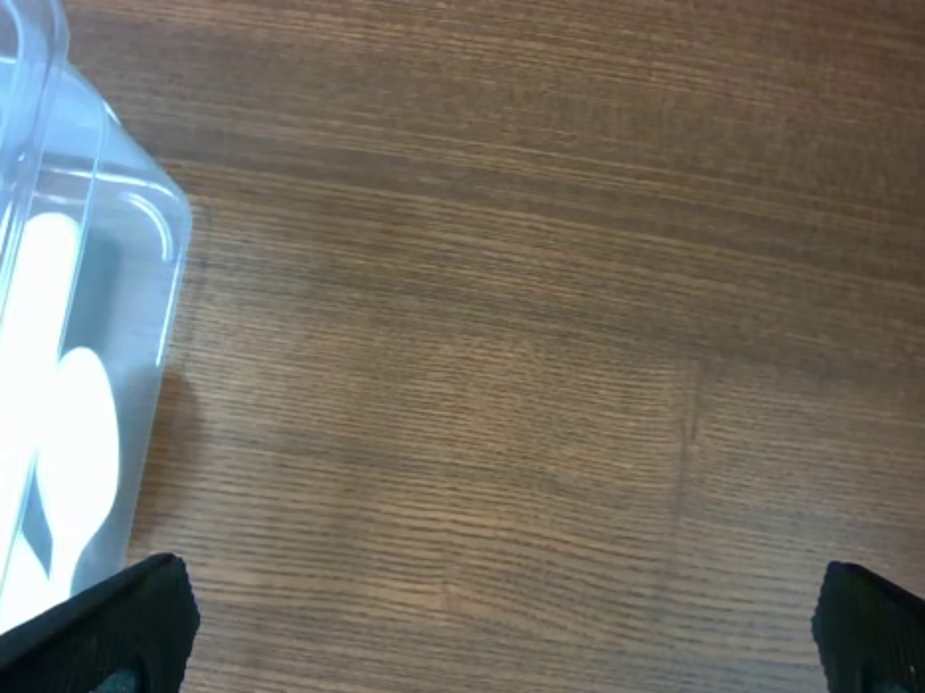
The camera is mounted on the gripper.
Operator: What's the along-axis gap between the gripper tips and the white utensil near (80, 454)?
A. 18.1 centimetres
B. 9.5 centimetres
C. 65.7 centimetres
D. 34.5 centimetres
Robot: B
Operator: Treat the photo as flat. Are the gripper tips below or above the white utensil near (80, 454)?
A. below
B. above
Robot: A
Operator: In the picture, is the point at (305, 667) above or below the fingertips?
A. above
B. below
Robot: B
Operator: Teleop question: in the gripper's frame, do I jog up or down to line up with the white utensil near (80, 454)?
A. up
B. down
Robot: B
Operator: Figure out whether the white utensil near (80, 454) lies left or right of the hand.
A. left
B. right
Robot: A
